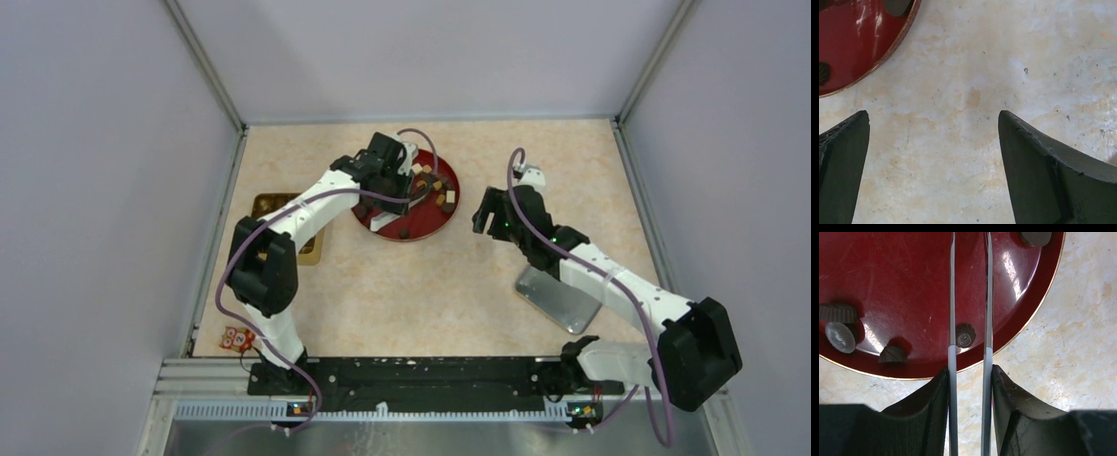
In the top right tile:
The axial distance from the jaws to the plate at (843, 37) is 16.8 centimetres.
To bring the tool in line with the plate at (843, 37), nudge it left.
